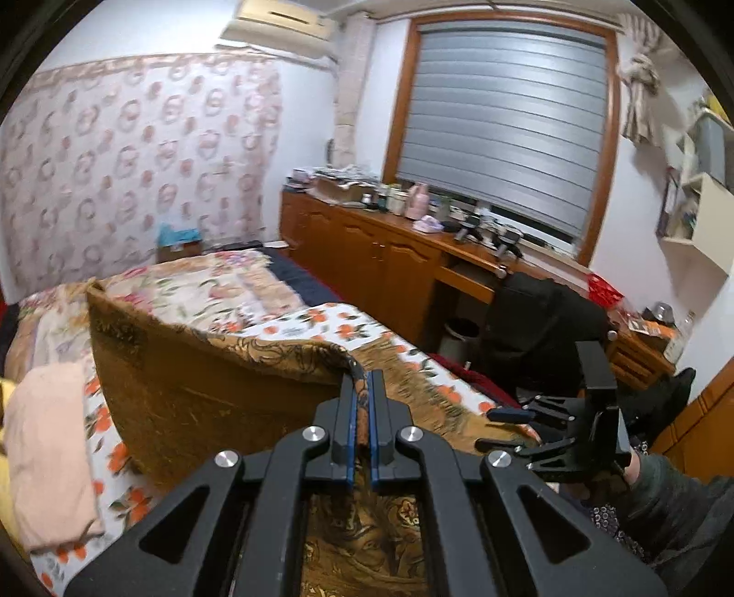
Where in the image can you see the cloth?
(193, 395)

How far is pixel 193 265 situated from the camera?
46.65 inches

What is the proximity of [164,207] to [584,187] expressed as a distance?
103.49 inches

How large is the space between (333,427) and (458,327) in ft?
5.439

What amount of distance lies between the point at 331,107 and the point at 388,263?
1.627 m

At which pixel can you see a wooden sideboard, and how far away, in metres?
(395, 257), 1.521 metres

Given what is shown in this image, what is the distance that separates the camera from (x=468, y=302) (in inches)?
63.23

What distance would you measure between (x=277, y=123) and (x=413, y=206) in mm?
1275

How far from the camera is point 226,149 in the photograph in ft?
5.333

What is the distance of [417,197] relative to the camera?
1606 mm

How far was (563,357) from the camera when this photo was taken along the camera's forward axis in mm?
651

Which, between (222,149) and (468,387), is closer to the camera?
(468,387)

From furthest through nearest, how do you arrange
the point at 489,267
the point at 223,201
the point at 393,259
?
1. the point at 223,201
2. the point at 393,259
3. the point at 489,267

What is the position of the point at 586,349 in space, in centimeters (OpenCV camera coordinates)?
(22.7, 4.4, 22.1)

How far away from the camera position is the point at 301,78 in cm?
169.5

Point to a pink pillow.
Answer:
(46, 450)

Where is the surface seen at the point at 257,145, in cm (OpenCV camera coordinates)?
(-80.2, -119.9, 176.5)

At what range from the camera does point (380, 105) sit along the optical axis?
1751 millimetres

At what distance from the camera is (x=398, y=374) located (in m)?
0.385

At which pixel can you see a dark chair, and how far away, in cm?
(542,322), 68.7 cm

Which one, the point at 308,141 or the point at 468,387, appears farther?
the point at 308,141
